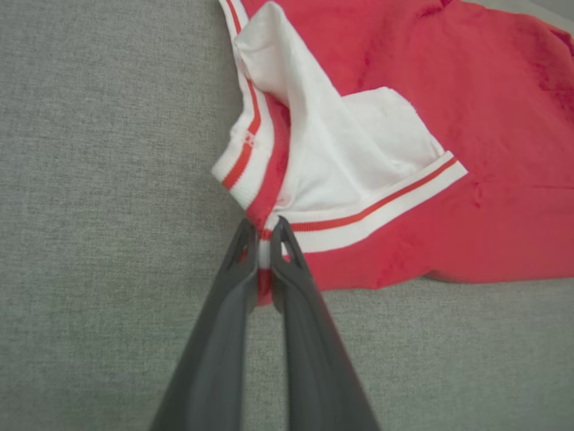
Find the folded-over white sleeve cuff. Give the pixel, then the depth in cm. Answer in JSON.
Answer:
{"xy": [350, 155], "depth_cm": 15.7}

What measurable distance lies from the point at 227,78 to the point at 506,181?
20.3cm

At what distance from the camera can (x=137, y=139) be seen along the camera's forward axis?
139mm

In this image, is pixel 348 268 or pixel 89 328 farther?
pixel 348 268

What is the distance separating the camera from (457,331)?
0.185 m

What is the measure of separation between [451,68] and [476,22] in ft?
0.288

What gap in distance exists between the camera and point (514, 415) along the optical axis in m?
0.194

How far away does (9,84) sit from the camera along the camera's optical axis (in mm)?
123

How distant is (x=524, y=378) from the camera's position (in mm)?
200

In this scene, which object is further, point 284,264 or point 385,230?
point 385,230

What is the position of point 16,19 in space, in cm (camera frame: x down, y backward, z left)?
(-10.5, -13.0, 14.4)

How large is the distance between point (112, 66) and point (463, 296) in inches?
9.61

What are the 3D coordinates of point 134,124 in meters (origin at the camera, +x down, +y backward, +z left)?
(-0.047, -0.140, 0.078)

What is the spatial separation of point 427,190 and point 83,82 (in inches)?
7.85

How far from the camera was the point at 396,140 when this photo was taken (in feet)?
0.583

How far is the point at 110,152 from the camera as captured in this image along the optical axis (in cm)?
13.3

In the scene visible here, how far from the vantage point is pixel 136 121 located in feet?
0.460
